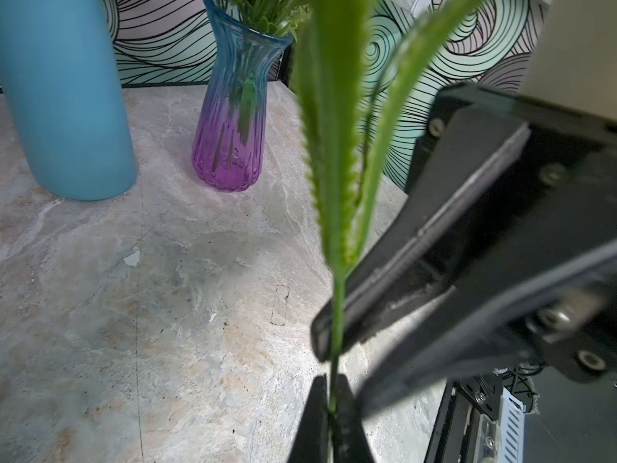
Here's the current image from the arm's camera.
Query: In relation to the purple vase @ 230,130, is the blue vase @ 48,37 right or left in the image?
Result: Left.
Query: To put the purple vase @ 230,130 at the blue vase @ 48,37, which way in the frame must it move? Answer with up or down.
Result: Up.
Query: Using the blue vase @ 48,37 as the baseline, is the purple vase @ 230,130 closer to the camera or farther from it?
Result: Farther.
